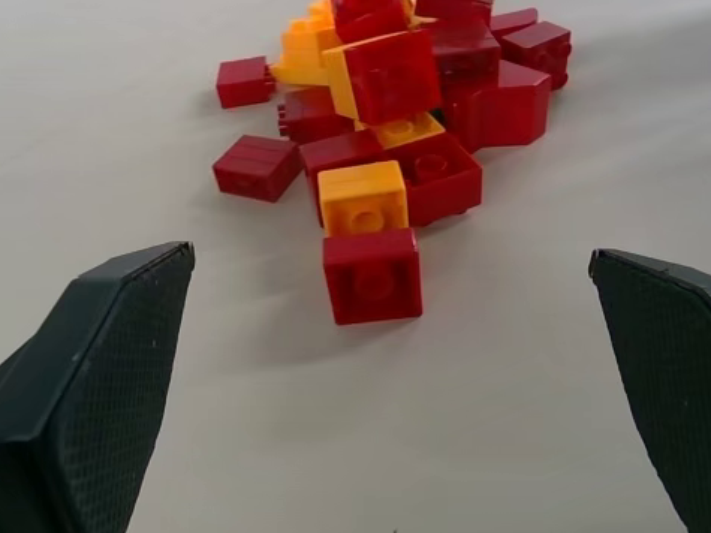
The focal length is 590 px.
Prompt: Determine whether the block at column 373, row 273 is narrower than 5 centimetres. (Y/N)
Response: Y

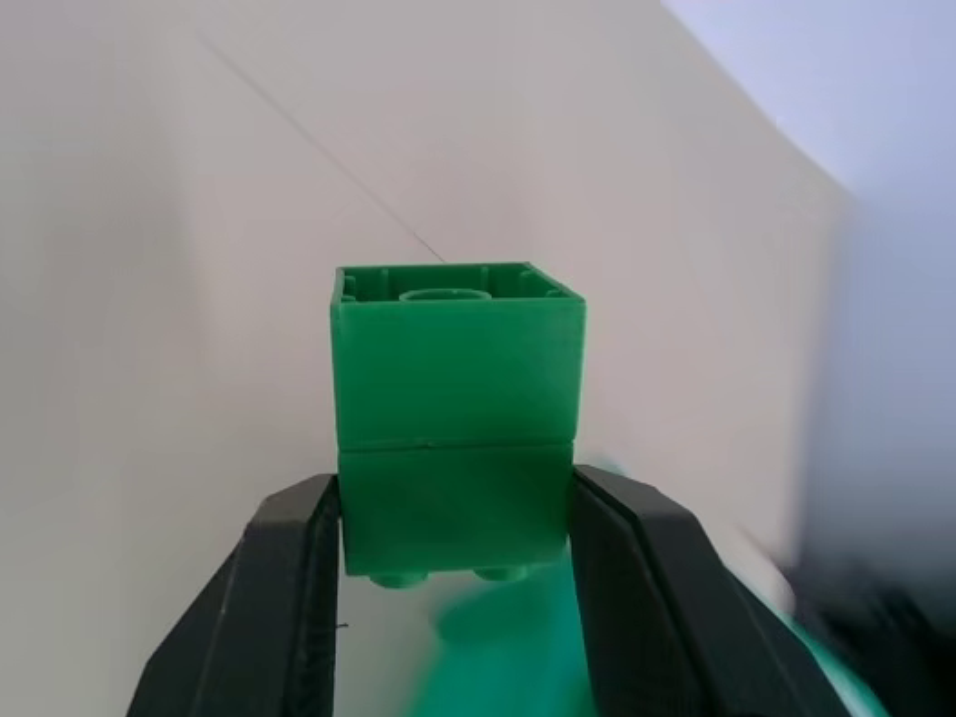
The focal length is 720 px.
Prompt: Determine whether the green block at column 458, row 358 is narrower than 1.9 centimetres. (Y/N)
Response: N

